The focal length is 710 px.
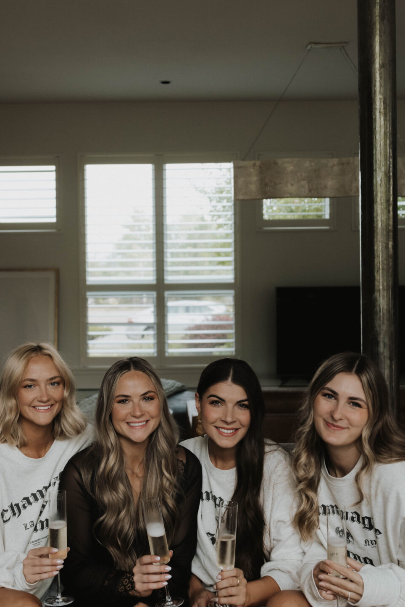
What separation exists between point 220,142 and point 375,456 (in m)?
5.64

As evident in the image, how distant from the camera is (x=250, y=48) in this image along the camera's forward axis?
5.35 metres

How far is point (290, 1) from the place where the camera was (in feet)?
14.3

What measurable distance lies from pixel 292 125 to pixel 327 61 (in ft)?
4.73

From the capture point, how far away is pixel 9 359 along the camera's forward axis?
2.10 meters

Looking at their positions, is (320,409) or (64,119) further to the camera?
(64,119)

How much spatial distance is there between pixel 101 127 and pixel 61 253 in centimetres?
135

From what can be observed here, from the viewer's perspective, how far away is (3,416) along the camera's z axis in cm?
208

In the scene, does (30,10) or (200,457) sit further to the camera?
(30,10)

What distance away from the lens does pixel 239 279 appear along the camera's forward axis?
23.8 ft

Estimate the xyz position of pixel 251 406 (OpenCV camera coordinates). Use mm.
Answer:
(137, 289, 2042)

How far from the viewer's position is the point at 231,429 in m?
2.02

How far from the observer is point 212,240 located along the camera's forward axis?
7.23m

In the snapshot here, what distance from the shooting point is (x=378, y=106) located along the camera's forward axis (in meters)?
2.82

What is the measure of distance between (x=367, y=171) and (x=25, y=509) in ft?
5.99

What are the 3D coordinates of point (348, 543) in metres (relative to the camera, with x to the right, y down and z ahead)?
(0.40, 0.65, 2.00)

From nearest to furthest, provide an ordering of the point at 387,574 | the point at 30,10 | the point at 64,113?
the point at 387,574
the point at 30,10
the point at 64,113

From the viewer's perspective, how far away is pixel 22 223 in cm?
713

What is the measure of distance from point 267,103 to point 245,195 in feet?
10.7

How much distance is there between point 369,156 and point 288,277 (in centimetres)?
444

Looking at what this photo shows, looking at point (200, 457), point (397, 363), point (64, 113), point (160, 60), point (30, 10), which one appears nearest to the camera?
point (200, 457)

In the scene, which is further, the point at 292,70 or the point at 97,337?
the point at 97,337

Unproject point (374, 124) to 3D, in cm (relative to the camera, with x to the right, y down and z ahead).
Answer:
(68, -72, 283)
